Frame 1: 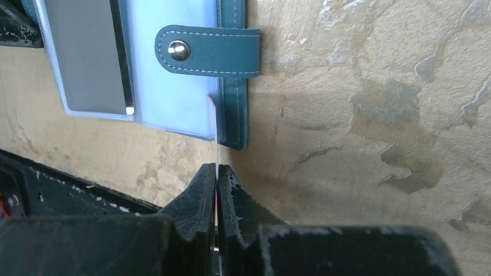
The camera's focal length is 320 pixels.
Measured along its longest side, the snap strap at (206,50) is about 5.1 centimeters.
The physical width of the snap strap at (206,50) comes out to 2.2 centimeters.
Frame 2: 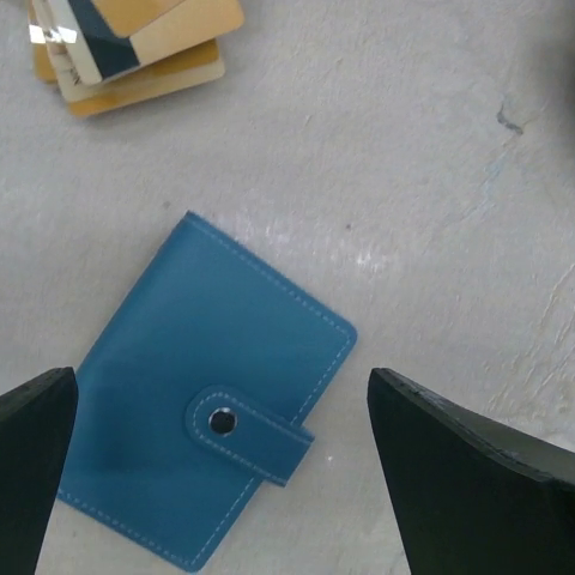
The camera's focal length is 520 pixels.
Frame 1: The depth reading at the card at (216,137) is 16.8 centimeters.
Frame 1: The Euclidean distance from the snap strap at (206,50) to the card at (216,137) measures 4.6 centimeters.
